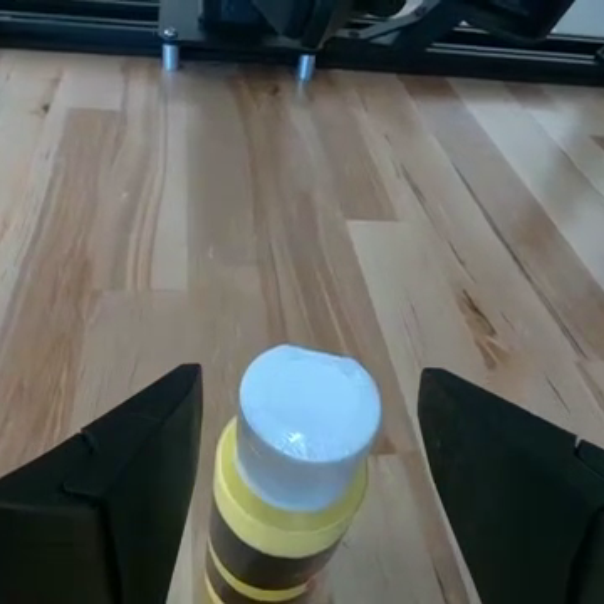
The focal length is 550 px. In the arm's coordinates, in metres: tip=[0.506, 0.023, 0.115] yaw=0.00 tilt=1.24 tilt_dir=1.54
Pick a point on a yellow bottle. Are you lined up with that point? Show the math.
Yellow bottle: at (286, 487)
Spot straight below the gripper: (315, 401)
Offset right in the image: about -0.005 m
Offset up in the image: about -0.014 m
Image right, in the arm's axes = (cos(yaw), sin(yaw)) = (cos(0.00), sin(0.00)) = (1.000, 0.000)
Image up, in the arm's axes = (-sin(yaw), cos(yaw)) = (0.000, 1.000)
Move = offset right * image right + offset up * image up = -0.005 * (1.000, 0.000) + (-0.014) * (0.000, 1.000) = (-0.005, -0.014) m
Target = tip + move = (0.506, 0.023) + (-0.005, -0.014) = (0.501, 0.009) m
Distance to move = sqrt((-0.005)^2 + (-0.014)^2) = 0.015 m
Lined up (within 0.02 m)? 0.015 < 0.02, so yes
